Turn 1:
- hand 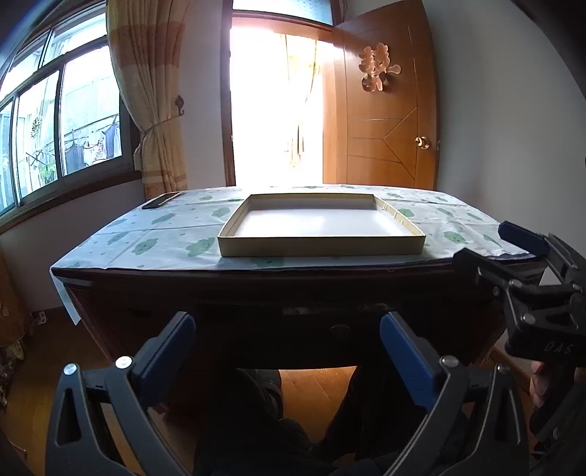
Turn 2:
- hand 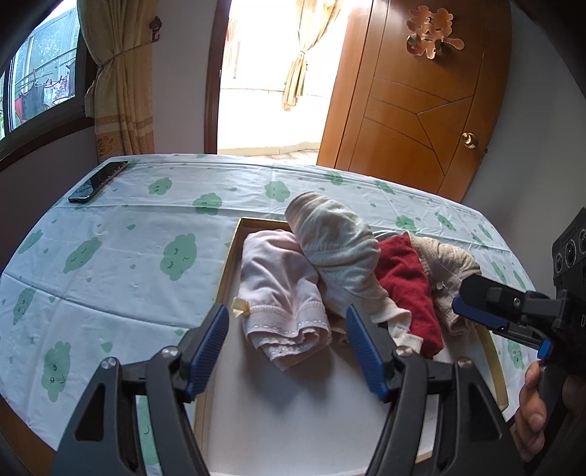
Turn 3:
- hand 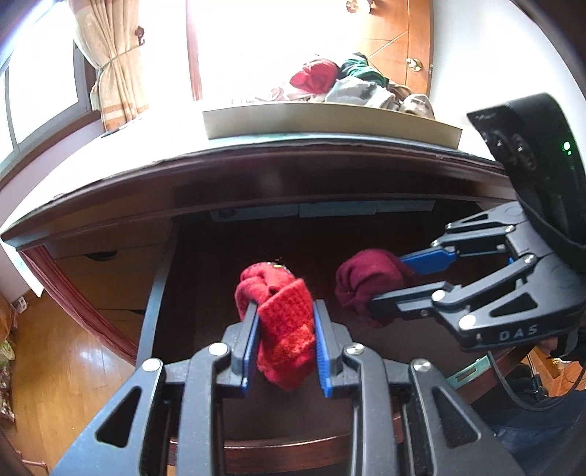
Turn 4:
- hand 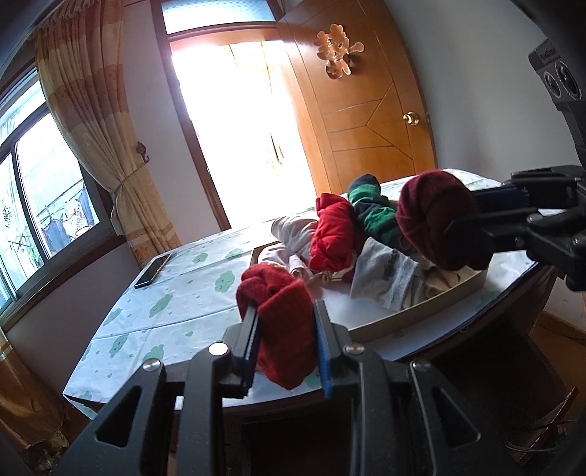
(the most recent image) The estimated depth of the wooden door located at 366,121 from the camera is 978mm.
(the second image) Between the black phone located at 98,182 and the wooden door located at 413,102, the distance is 1079mm.
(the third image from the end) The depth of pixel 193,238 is 248mm.
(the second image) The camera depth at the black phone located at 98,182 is 310mm.
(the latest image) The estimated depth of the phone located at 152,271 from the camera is 574mm.
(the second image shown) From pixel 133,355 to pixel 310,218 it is 194mm.
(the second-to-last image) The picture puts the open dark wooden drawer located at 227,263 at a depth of 274mm.
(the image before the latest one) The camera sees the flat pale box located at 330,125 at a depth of 186mm.
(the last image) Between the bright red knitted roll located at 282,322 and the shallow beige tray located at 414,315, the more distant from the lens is the shallow beige tray.
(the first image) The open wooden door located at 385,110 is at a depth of 873mm.
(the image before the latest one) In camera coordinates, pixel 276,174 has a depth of 174mm.
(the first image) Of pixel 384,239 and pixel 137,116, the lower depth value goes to pixel 384,239.
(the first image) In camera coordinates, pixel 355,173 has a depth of 1198mm.
